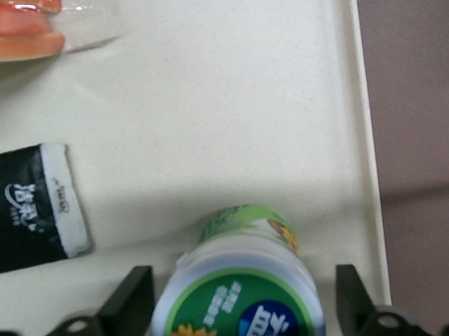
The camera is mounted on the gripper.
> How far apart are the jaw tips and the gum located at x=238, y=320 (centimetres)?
Something like 4.0 cm.
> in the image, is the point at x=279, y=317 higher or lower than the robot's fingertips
The point at x=279, y=317 is lower in the image.
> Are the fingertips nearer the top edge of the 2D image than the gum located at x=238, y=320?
Yes.
